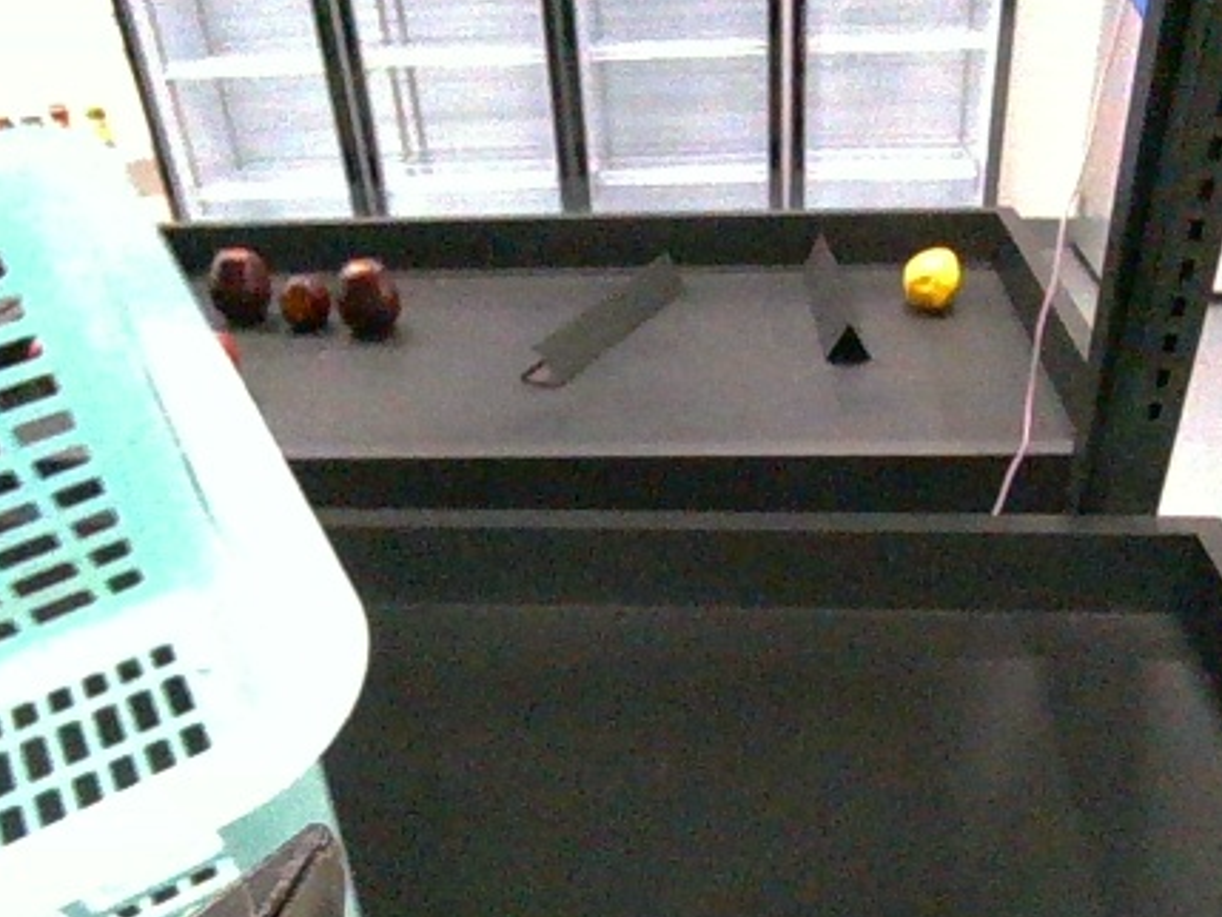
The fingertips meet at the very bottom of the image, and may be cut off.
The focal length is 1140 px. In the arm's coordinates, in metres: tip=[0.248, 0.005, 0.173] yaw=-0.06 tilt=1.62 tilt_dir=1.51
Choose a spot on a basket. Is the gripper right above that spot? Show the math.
Basket: at (84, 633)
Where the gripper would land: below the image
Offset right in the image ≈ -0.271 m
Offset up in the image ≈ 0.325 m
Image right, in the arm's axes = (cos(yaw), sin(yaw)) = (cos(-0.06), sin(-0.06)) = (0.998, -0.060)
Image up, in the arm's axes = (-sin(yaw), cos(yaw)) = (0.060, 0.998)
Move = offset right · image right + offset up · image up = -0.271 · (0.998, -0.060) + 0.325 · (0.060, 0.998) = (-0.251, 0.341) m
Goal = tip + move = (0.248, 0.005) + (-0.251, 0.341) = (-0.003, 0.346) m
Distance to move = √((-0.251)² + 0.341²) = 0.423 m
Lined up (within 0.02 m)? 0.423 ≥ 0.02, so no
